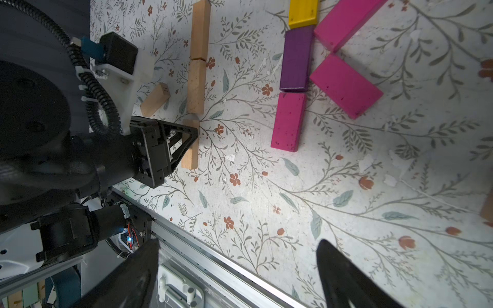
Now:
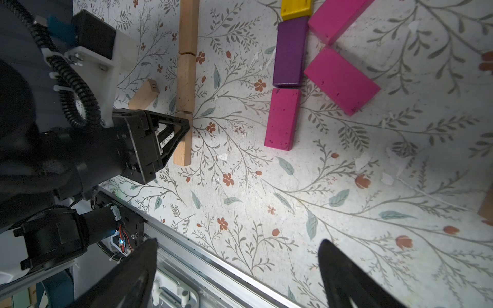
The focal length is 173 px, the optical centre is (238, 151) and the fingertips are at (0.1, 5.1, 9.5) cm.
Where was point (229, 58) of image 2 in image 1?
[238, 63]
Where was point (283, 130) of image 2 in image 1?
[289, 132]
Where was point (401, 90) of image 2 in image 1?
[404, 96]
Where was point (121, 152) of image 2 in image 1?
[135, 157]
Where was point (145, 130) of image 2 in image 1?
[157, 139]
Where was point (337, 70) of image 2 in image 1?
[342, 76]
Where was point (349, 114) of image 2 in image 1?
[353, 117]
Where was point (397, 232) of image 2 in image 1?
[400, 233]
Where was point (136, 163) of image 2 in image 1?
[148, 168]
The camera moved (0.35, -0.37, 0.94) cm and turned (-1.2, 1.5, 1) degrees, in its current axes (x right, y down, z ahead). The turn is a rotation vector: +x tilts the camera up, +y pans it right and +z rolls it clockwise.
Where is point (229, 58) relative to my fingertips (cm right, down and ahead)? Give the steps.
In image 1: (238, 63)
Lens distortion: small
Corrected for the turn = (238, 63) rotated by (1.2, -1.5, -1) degrees = (232, 58)
Parallax in x = 232 - 229 = 3 px, too small to triangulate
Depth: about 22.9 cm
Right of the camera: about -1.2 cm
Down from the camera: about -11.4 cm
Offset = (right, down, depth) - fingertips = (-1.2, -11.4, 22.9) - (0.1, 5.1, 9.5) = (-1.3, -16.5, 13.4) cm
Is that point where the fingertips would close? no
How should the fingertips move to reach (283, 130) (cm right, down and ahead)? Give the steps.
In image 1: (289, 132)
Lens distortion: small
Corrected for the turn = (289, 132) rotated by (1.2, -1.5, -1) degrees = (284, 128)
Parallax in y = 128 - 130 = -2 px, too small to triangulate
Depth: about 18.5 cm
Right of the camera = (x - centre x) * depth / focal length = (283 - 238) * 18.5 / 173 = 4.8 cm
Down from the camera = (y - centre y) * depth / focal length = (130 - 151) * 18.5 / 173 = -2.2 cm
Offset = (right, down, depth) - fingertips = (4.8, -2.2, 18.5) - (0.1, 5.1, 9.5) = (4.7, -7.3, 9.0) cm
Is that point where the fingertips would close? no
